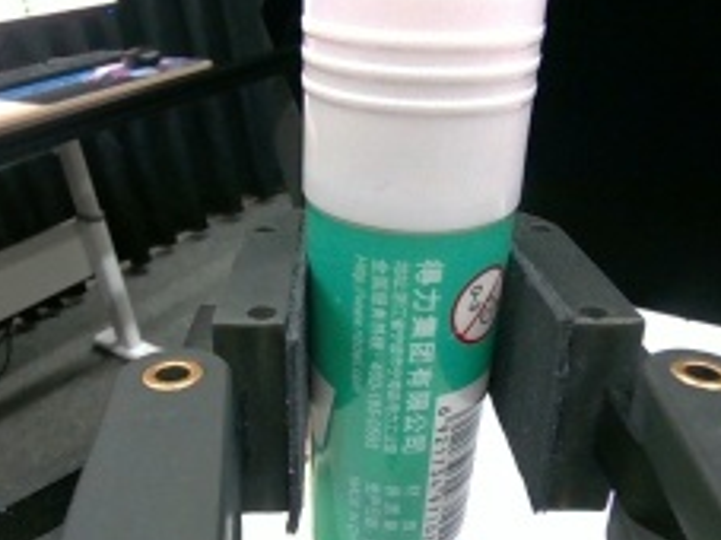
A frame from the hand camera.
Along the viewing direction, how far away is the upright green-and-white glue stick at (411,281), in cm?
8.7 centimetres
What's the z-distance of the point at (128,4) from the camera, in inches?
83.1 inches
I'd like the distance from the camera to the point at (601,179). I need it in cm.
96.3 centimetres
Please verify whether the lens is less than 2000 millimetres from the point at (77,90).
Yes
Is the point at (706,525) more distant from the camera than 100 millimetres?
No
